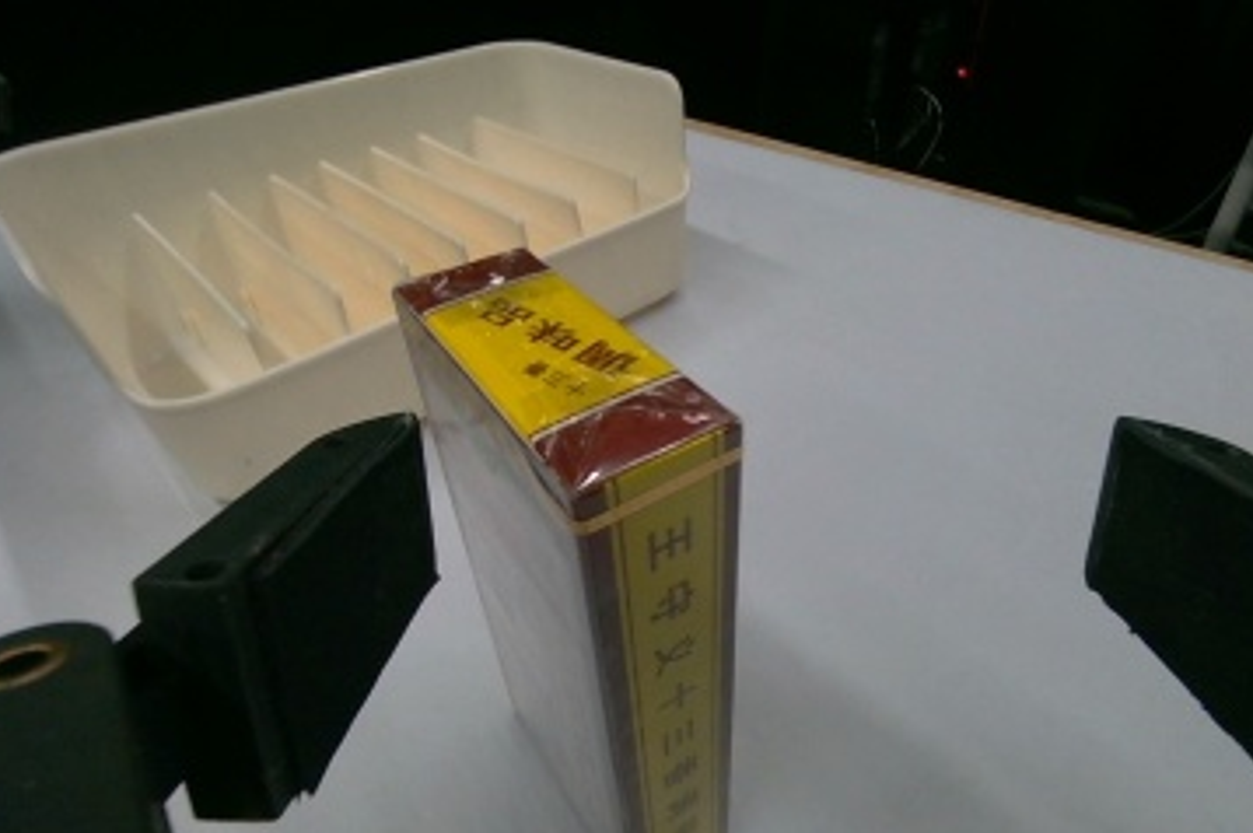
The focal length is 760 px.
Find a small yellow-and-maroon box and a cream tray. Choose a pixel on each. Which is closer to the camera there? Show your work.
Small yellow-and-maroon box: at (582, 526), depth ≈ 8.1 cm
Cream tray: at (110, 173), depth ≈ 27.7 cm
Depths: 8.1 < 27.7
Closer to the camera: small yellow-and-maroon box
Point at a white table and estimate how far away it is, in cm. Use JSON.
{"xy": [1002, 351], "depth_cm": 30.5}
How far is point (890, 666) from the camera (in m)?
0.20
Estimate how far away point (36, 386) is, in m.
0.31
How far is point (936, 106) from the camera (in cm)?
177.1
